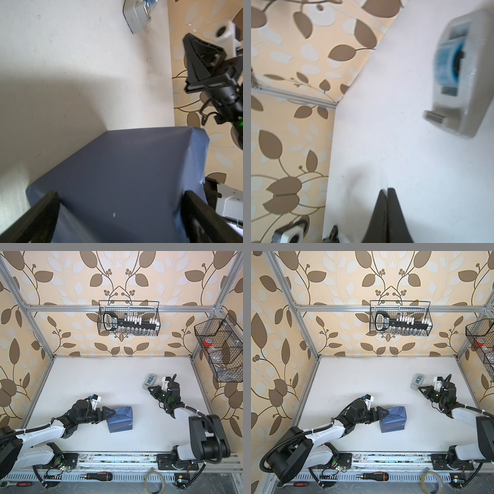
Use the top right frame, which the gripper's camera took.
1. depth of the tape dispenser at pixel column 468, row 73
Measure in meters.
0.119 m
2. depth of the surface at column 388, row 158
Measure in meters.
0.284 m
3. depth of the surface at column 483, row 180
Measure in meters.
0.128 m
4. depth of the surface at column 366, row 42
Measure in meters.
0.471 m
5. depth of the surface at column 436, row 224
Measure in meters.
0.168 m
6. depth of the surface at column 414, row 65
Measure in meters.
0.253 m
